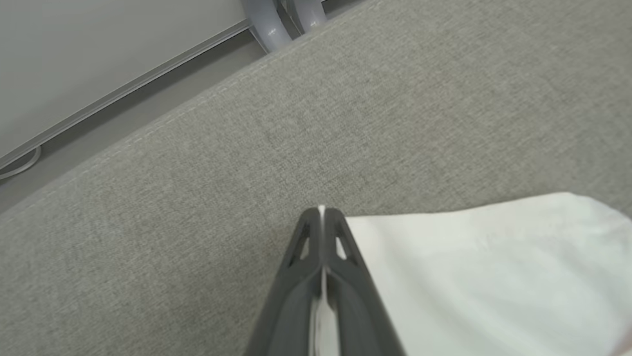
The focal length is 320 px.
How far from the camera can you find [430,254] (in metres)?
0.123

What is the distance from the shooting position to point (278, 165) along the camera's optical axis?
14.4 centimetres

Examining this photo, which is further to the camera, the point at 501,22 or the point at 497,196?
the point at 501,22

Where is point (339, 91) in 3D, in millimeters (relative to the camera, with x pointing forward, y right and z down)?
(155, 12, -43)

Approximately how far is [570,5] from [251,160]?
0.657 feet

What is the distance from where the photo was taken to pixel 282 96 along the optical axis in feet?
0.515

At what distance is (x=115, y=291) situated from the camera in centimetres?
13.0

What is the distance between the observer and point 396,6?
0.174m

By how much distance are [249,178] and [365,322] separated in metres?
0.095

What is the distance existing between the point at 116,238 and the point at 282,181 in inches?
3.01

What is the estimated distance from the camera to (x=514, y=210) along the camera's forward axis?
0.415ft

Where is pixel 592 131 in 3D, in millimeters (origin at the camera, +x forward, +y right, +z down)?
(146, 138, -24)

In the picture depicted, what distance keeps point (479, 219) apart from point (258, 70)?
0.128 m

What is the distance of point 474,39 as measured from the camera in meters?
0.162

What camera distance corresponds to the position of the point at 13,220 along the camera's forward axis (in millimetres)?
148

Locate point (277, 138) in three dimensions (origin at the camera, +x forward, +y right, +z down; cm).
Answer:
(14.9, -1.8, -1.9)

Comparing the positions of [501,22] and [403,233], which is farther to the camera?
[501,22]

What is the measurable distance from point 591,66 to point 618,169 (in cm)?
5.9

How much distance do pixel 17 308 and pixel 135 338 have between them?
0.056 meters

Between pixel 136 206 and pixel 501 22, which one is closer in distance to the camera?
pixel 136 206

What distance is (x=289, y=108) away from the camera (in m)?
0.154
